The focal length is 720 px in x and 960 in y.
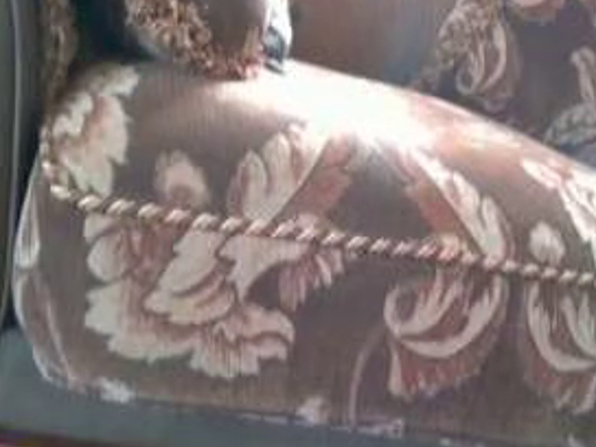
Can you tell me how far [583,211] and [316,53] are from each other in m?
0.700

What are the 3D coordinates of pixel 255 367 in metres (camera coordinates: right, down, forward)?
(-0.040, 0.104, 0.685)

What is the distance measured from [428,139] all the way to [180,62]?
0.276 meters

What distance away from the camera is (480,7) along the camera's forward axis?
1330mm

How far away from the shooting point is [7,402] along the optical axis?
747 mm

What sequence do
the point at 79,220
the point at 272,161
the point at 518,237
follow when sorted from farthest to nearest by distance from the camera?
1. the point at 518,237
2. the point at 272,161
3. the point at 79,220

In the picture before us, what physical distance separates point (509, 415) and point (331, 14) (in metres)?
0.824

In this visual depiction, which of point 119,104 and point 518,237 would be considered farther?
point 518,237

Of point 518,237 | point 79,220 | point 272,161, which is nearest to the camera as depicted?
point 79,220

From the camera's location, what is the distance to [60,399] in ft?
2.466

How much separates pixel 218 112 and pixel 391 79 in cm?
78.5

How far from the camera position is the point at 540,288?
74.1 cm

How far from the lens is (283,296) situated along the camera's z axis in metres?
0.680

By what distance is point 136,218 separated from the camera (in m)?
0.645

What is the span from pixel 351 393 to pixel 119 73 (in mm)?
328

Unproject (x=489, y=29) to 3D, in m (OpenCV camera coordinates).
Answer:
(0.351, -0.261, 1.314)

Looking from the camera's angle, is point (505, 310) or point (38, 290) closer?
point (38, 290)

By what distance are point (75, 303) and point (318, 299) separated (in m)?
0.220

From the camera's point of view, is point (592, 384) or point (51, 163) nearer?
point (51, 163)

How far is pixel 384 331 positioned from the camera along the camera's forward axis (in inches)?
27.84

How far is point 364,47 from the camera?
1438mm

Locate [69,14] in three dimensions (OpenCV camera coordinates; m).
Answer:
(-0.214, -0.145, 0.719)

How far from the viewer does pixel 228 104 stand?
2.387 feet
